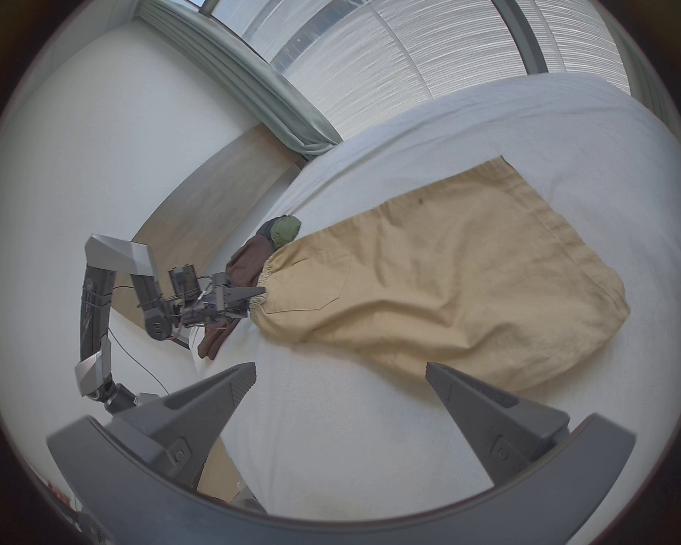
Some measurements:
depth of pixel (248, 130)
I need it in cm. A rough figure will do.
From the lens, pixel (248, 130) is about 98cm away.

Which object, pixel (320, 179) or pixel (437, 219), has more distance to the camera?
Looking at pixel (320, 179) and pixel (437, 219), the one further back is pixel (320, 179).

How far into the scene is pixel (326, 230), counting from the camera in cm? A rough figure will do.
Pixel (326, 230) lies at roughly 33cm from the camera.

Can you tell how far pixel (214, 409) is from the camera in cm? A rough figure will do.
The range from the camera to pixel (214, 409) is 5cm.

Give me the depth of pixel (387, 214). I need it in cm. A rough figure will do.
Looking through the camera, pixel (387, 214) is about 27cm away.

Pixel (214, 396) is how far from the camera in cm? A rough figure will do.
Pixel (214, 396) has a depth from the camera of 5cm.

